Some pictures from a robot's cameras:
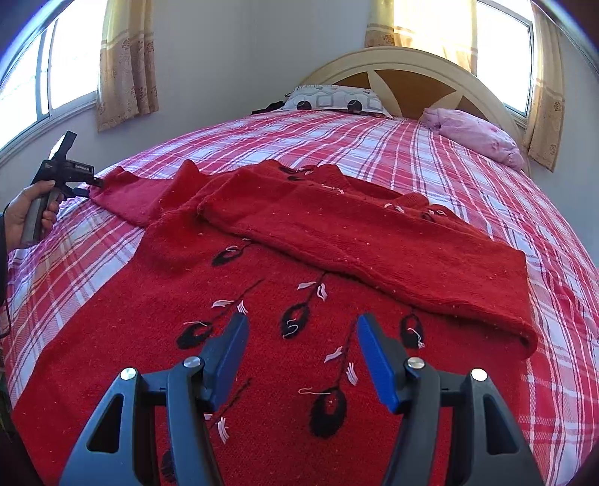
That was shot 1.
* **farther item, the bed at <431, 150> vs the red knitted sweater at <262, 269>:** The bed.
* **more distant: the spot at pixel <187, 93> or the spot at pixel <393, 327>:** The spot at pixel <187, 93>.
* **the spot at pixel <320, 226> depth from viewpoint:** 22 cm.
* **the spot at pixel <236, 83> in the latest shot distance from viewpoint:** 157 cm.
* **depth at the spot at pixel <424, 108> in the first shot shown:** 114 cm.
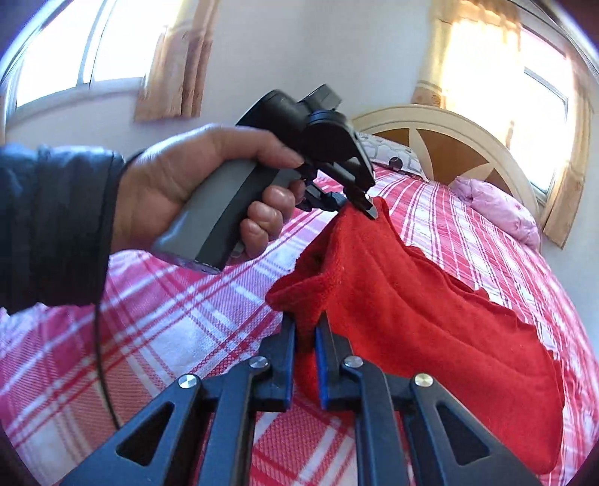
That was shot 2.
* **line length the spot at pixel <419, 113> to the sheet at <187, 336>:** 179 cm.
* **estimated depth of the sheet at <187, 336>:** 16 cm.
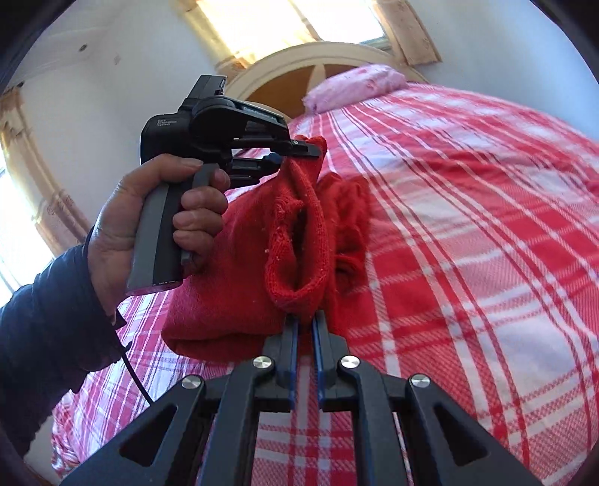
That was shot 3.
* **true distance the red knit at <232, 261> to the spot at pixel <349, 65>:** 168 cm.
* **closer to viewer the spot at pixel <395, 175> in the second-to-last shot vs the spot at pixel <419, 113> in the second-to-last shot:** The spot at pixel <395, 175> in the second-to-last shot.
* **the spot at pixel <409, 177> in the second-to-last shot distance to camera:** 110 cm.
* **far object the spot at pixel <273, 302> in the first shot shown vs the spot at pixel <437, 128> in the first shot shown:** The spot at pixel <437, 128> in the first shot shown.
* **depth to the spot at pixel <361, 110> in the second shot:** 151 cm.
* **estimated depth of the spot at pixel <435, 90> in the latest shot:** 63 cm.
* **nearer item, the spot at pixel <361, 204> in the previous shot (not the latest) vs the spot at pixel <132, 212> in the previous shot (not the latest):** The spot at pixel <132, 212> in the previous shot (not the latest).
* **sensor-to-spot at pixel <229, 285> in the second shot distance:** 22 cm.
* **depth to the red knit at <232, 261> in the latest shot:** 16 cm.
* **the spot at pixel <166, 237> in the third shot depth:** 13 cm.
